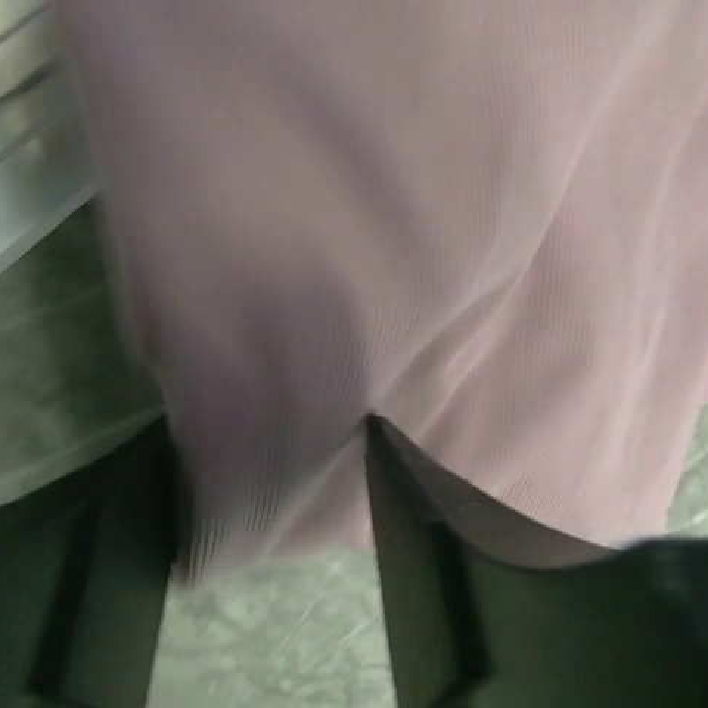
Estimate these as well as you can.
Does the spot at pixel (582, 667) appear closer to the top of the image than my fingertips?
no
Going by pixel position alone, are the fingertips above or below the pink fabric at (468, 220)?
below
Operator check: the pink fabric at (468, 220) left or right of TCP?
right
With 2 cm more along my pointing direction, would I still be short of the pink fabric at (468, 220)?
yes
